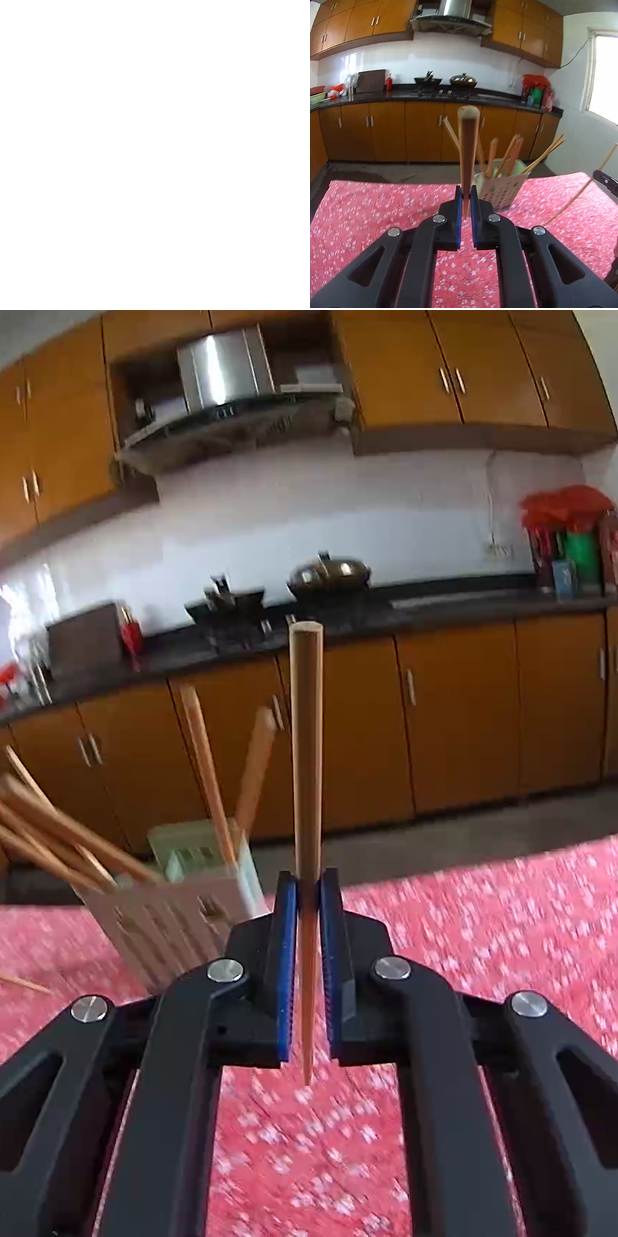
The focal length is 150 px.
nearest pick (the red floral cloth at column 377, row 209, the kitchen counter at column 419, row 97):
red floral cloth
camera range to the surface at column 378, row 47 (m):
1.28
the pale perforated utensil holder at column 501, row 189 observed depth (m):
0.33
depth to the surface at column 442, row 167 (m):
1.65
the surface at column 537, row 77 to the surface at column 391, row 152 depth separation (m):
0.31
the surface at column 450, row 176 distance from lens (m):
1.54
